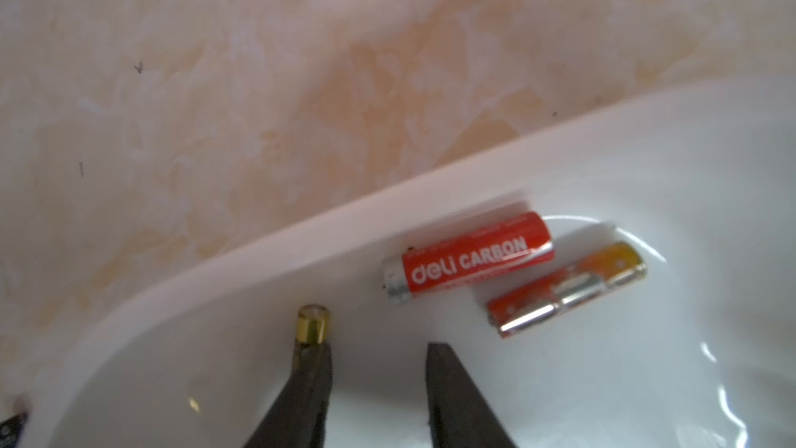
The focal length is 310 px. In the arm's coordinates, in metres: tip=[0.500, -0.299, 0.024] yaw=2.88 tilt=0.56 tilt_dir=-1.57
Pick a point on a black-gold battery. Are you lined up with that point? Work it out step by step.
Black-gold battery: at (312, 325)
Spot straight below the gripper: (381, 345)
Error right in the image ≈ -0.024 m
Error up in the image ≈ 0.007 m
Image right, in the arm's axes = (cos(yaw), sin(yaw)) = (cos(2.88), sin(2.88)) = (-0.966, 0.259)
Image up, in the arm's axes = (-sin(yaw), cos(yaw)) = (-0.259, -0.966)
Move = error right × image right + error up × image up = -0.024 × (-0.966, 0.259) + 0.007 × (-0.259, -0.966) = (0.021, -0.013) m
Target = tip + move = (0.500, -0.299) + (0.021, -0.013) = (0.521, -0.312) m
Length of the move = √(0.021² + (-0.013)²) = 0.025 m
Lined up (within 0.02 m)? 0.025 ≥ 0.02, so no
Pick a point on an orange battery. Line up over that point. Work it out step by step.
Orange battery: at (614, 266)
Spot straight below the gripper: (381, 345)
Error right in the image ≈ 0.070 m
Error up in the image ≈ 0.027 m
Image right, in the arm's axes = (cos(yaw), sin(yaw)) = (cos(2.88), sin(2.88)) = (-0.966, 0.259)
Image up, in the arm's axes = (-sin(yaw), cos(yaw)) = (-0.259, -0.966)
Move = error right × image right + error up × image up = 0.070 × (-0.966, 0.259) + 0.027 × (-0.259, -0.966) = (-0.075, -0.008) m
Target = tip + move = (0.500, -0.299) + (-0.075, -0.008) = (0.425, -0.307) m
Length of the move = √((-0.075)² + (-0.008)²) = 0.075 m
Lined up before moving (within 0.02 m)? 0.075 ≥ 0.02, so no
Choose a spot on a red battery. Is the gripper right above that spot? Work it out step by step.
Red battery: at (510, 245)
Spot straight below the gripper: (381, 345)
Error right in the image ≈ 0.040 m
Error up in the image ≈ 0.033 m
Image right, in the arm's axes = (cos(yaw), sin(yaw)) = (cos(2.88), sin(2.88)) = (-0.966, 0.259)
Image up, in the arm's axes = (-sin(yaw), cos(yaw)) = (-0.259, -0.966)
Move = error right × image right + error up × image up = 0.040 × (-0.966, 0.259) + 0.033 × (-0.259, -0.966) = (-0.047, -0.022) m
Target = tip + move = (0.500, -0.299) + (-0.047, -0.022) = (0.453, -0.321) m
Length of the move = √((-0.047)² + (-0.022)²) = 0.052 m
Lined up (within 0.02 m)? 0.052 ≥ 0.02, so no
